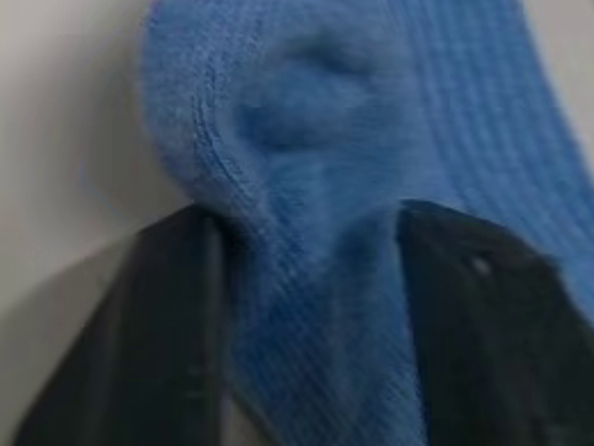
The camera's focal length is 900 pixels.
The camera sees the surface at [197, 120] at a depth of 9.1 centimetres.
From the lens, the surface at [323, 442] is about 10.2 centimetres away.
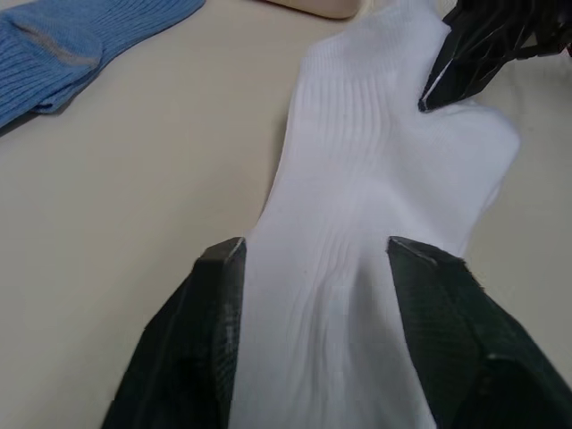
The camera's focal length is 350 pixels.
The camera sees the surface at [302, 98] at a depth of 15.7 centimetres.
From the lens, the surface at [111, 16] is about 22.8 centimetres away.
